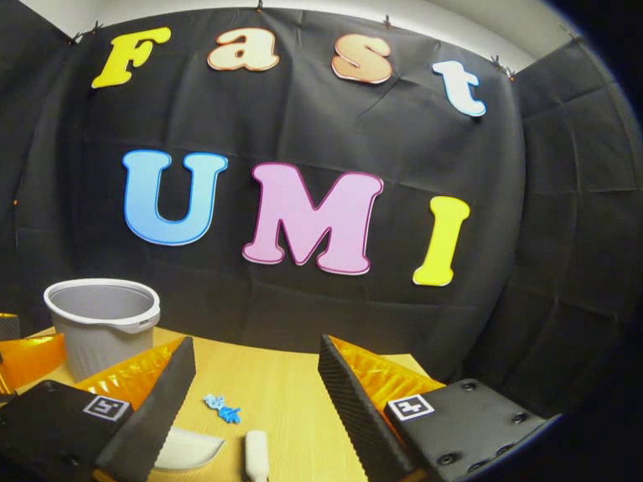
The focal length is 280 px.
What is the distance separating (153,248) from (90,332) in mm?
401

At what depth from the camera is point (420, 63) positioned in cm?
64.8

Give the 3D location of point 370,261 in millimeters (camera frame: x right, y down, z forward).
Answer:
(132, 60, 698)

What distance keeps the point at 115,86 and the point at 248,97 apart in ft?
1.416

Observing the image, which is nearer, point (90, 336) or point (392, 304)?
point (90, 336)

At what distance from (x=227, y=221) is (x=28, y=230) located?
2.012ft

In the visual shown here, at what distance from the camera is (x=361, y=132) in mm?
642

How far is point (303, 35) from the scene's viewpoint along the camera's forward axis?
57.9cm

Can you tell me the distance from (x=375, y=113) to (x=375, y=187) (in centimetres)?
22.9

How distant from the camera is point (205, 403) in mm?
390

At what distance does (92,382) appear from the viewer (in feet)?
0.221

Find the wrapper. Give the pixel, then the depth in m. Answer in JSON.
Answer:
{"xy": [224, 408], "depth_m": 0.387}

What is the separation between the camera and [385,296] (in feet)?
2.378

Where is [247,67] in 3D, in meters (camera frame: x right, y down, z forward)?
(-0.167, -0.539, 0.570)

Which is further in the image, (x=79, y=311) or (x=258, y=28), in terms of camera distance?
(x=258, y=28)

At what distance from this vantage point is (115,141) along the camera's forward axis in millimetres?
525

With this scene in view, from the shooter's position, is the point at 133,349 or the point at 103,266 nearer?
the point at 133,349

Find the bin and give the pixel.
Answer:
(106, 319)

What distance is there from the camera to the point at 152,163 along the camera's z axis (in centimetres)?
56.1
